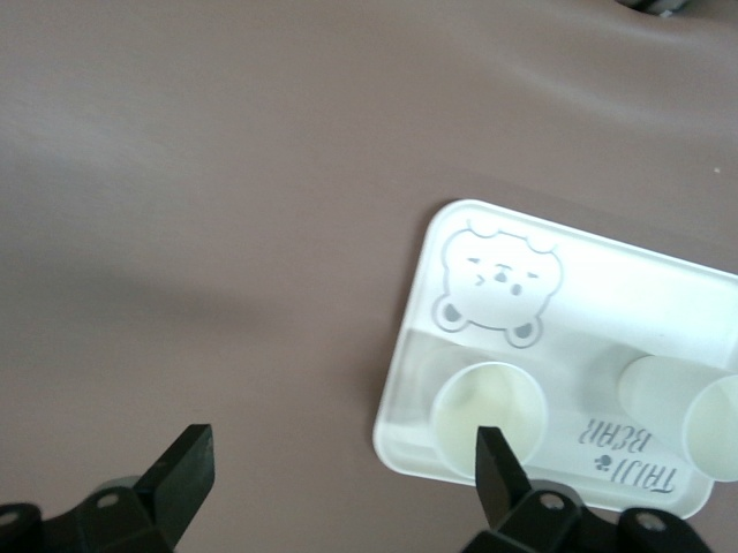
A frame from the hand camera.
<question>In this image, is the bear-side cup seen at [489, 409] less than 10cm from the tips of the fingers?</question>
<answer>No.</answer>
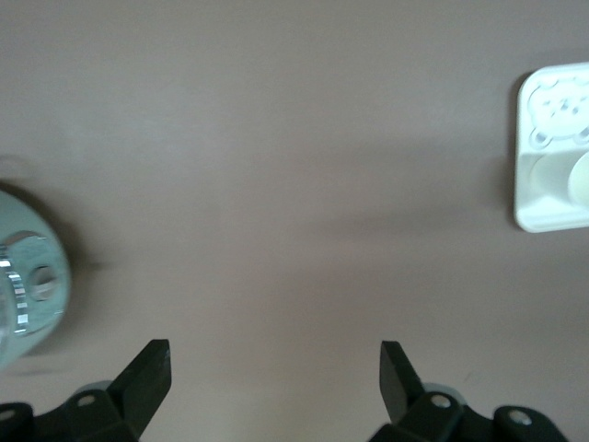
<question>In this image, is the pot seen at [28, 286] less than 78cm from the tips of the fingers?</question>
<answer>Yes.</answer>
